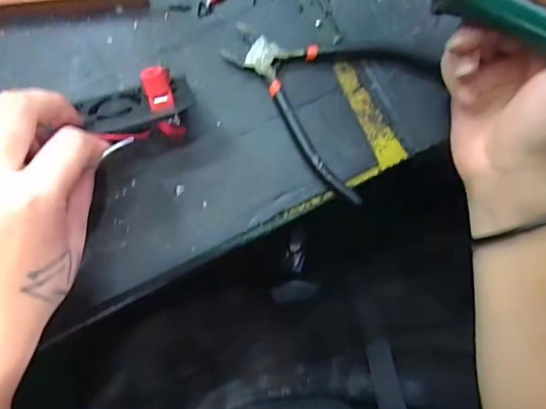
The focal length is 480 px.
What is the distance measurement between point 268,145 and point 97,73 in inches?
5.41

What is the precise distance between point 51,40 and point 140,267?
179mm

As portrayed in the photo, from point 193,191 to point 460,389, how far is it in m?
0.282

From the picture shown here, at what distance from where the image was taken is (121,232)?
13.14 inches

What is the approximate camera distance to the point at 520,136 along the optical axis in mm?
290

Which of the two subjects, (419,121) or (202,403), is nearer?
(419,121)

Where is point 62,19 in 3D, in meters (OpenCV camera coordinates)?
(-0.155, -0.137, 0.346)

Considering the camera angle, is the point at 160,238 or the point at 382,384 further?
the point at 382,384

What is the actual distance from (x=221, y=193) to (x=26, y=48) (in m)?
0.181

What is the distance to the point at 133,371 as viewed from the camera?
0.410 metres

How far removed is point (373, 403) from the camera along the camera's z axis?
40.4cm

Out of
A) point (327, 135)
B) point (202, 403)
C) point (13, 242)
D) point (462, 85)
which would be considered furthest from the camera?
point (202, 403)

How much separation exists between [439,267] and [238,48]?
0.295 metres

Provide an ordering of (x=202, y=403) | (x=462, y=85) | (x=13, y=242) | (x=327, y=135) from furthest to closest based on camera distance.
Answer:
(x=202, y=403) > (x=327, y=135) > (x=462, y=85) > (x=13, y=242)

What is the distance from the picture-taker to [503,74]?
1.048ft

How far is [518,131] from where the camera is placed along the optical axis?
29.2cm

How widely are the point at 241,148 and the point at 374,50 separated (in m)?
0.124

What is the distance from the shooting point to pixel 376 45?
14.17 inches

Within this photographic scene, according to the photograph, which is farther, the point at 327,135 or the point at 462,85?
the point at 327,135

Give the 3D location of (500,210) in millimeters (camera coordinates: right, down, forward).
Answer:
(143, 4, 309)

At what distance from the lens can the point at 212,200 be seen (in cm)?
34.1

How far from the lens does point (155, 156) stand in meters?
0.349

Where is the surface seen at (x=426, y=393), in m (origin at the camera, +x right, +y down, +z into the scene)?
(0.131, 0.163, 0.419)
